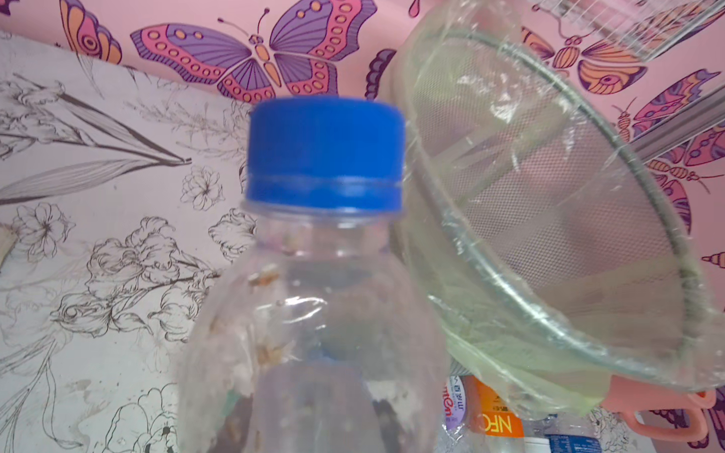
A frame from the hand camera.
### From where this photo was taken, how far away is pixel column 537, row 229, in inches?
Approx. 15.4in

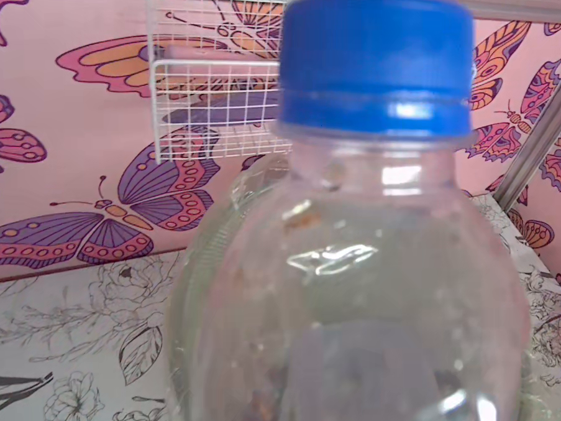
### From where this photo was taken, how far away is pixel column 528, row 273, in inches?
Approx. 28.0in

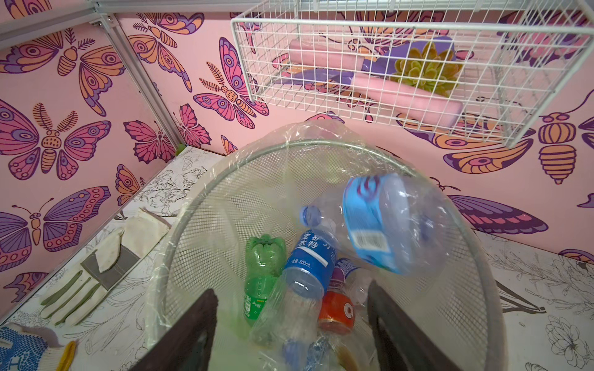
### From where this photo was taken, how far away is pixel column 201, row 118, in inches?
Approx. 25.5in

